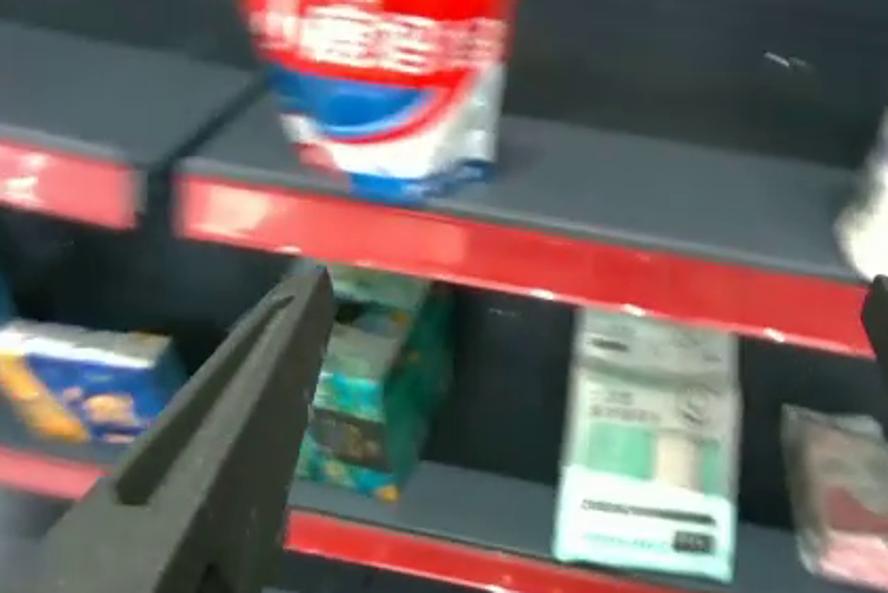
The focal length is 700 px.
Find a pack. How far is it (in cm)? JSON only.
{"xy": [376, 11], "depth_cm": 35.2}
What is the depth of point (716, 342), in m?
0.73
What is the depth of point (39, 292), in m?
0.79
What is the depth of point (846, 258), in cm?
41.9
